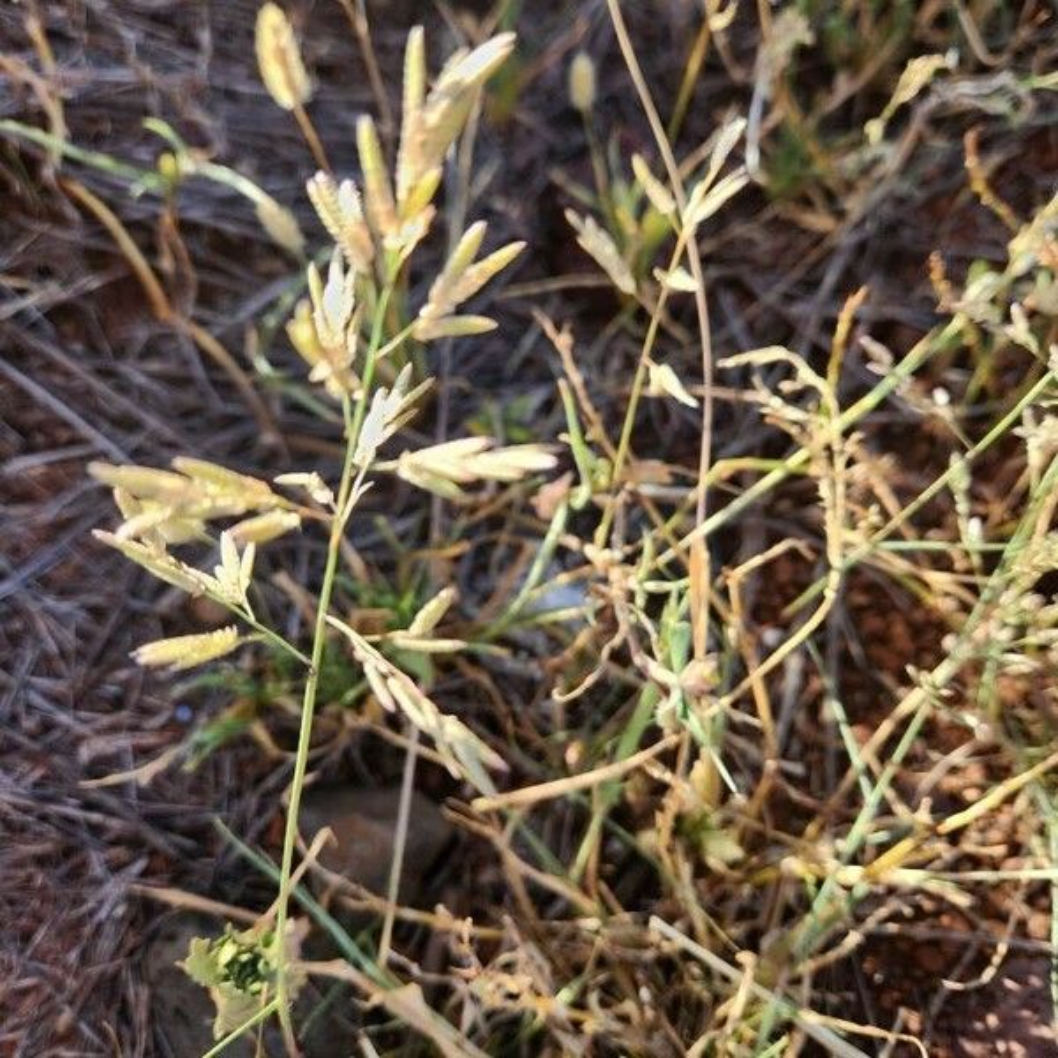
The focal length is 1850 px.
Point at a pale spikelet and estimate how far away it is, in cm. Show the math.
Location: (180, 498)
Edges: (96, 478), (281, 498)
Apparent size = sqrt((281 - 96)^2 + (498 - 478)^2) = 186 px
Actual size: about 1.5 cm
Distance from the camera = focal length * actual size / apparent size = 1850 * 1.5 / 186 = 14.9 cm
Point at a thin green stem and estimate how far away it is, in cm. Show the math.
Location: (318, 658)
Edges: (286, 1034), (387, 288)
Apparent size = sqrt((387 - 286)^2 + (1034 - 288)^2) = 753 px
Actual size: about 6.4 cm
Distance from the camera = focal length * actual size / apparent size = 1850 * 6.4 / 753 = 15.7 cm
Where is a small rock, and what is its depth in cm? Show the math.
Location: (374, 834)
Edges: (302, 810), (436, 857)
Apparent size = sqrt((436 - 302)^2 + (857 - 810)^2) = 142 px
Actual size: about 1.7 cm
Distance from the camera = focal length * actual size / apparent size = 1850 * 1.7 / 142 = 22.1 cm
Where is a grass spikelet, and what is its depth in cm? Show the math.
Location: (471, 464)
Edges: (397, 469), (554, 457)
Apparent size = sqrt((554 - 397)^2 + (469 - 457)^2) = 157 px
Actual size: about 1.3 cm
Distance from the camera = focal length * actual size / apparent size = 1850 * 1.3 / 157 = 15.3 cm
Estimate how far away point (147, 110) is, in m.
0.24
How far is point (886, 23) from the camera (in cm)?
24.9
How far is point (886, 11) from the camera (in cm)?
25.3
